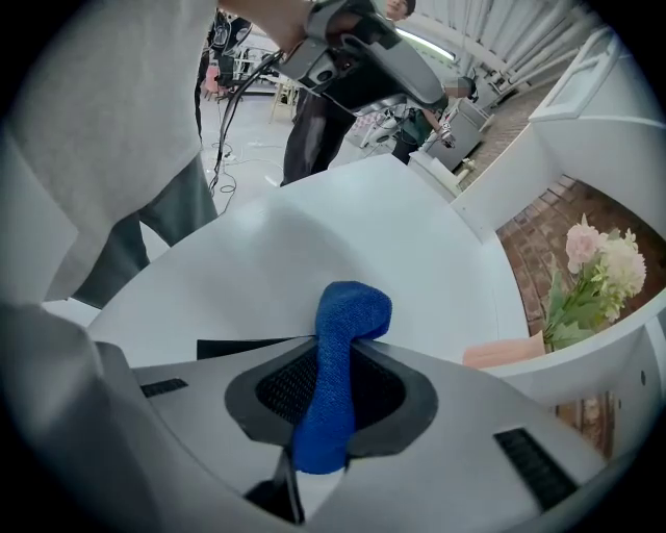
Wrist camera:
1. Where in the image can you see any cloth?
[350, 307]
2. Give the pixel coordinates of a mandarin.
No mandarin in view.
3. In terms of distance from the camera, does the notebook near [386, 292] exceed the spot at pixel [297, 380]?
Not in frame.
